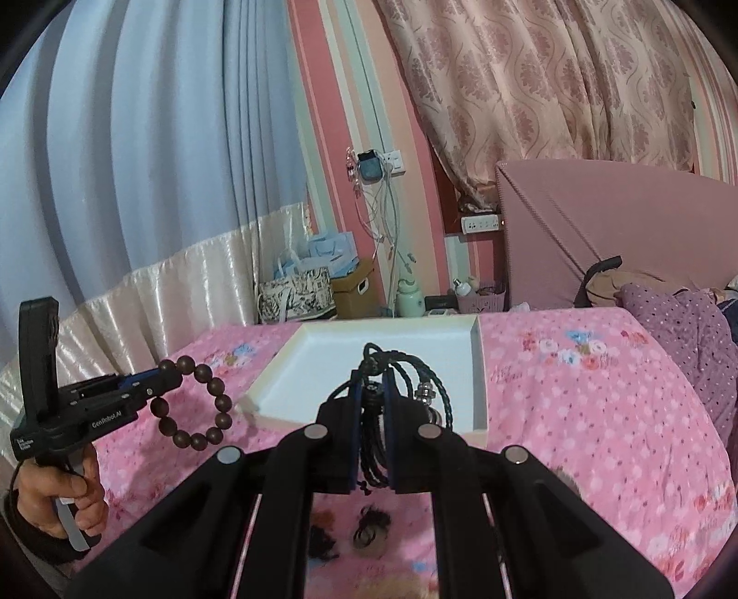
> From the camera's point of view, is the point at (x=270, y=337) more than 300 millimeters away?
yes
> Tell me the distance from the viewpoint to the point at (x=519, y=392). Tell me briefly.
302 millimeters or so.
> Which of the point at (x=550, y=105) or the point at (x=157, y=412) is the shorter distance from the camera? Tell me briefly.
I'd say the point at (x=157, y=412).
> Let me know the depth of the point at (x=475, y=202). Tell me briefly.
It's 979 millimeters away.
